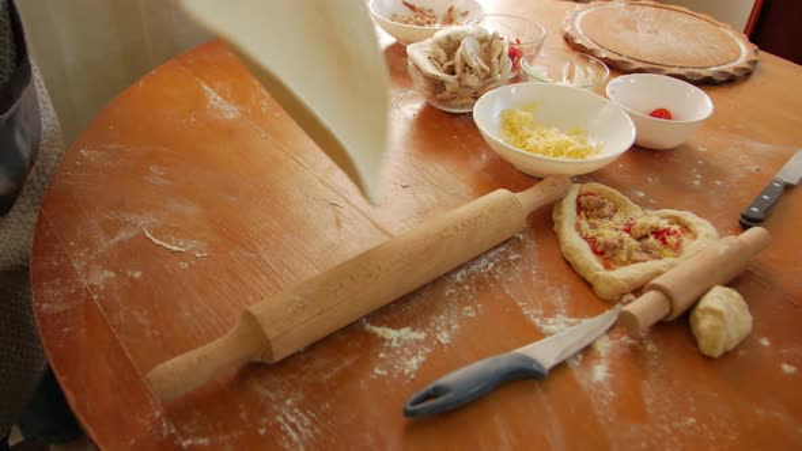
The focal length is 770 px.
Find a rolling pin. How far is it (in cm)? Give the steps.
Pixel: (358, 287)
Edges: (154, 389), (570, 181)
Apparent size = √((570 - 154)² + (389 - 181)²) = 465 px
Physical size ≈ 39.9 cm
Depth = focal length × physical size / apparent size = 770 × 39.9 / 465 = 66.1 cm
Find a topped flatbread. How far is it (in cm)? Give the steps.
Pixel: (624, 238)
Edges: (555, 230), (715, 239)
Apparent size = √((715 - 555)² + (239 - 230)²) = 160 px
Physical size ≈ 15.9 cm
Depth = focal length × physical size / apparent size = 770 × 15.9 / 160 = 76.5 cm
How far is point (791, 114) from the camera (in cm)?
102.7
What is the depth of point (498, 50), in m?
0.955
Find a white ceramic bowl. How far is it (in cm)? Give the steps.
Pixel: (560, 117)
Edges: (473, 113), (634, 136)
Apparent size = √((634 - 473)² + (136 - 113)²) = 163 px
Physical size ≈ 19.0 cm
Depth = focal length × physical size / apparent size = 770 × 19.0 / 163 = 89.8 cm
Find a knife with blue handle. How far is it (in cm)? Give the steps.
Pixel: (507, 368)
Edges: (404, 412), (616, 317)
Apparent size = √((616 - 404)² + (412 - 317)²) = 232 px
Physical size ≈ 18.5 cm
Depth = focal length × physical size / apparent size = 770 × 18.5 / 232 = 61.4 cm
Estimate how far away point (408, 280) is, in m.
0.690
